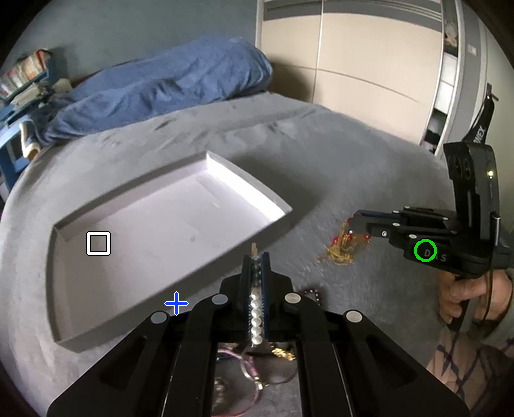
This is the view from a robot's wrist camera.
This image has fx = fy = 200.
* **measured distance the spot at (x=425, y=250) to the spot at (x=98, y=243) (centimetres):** 35.4
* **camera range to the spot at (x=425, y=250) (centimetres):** 10.5
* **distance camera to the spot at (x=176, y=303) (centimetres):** 15.8
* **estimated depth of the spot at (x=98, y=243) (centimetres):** 20.2
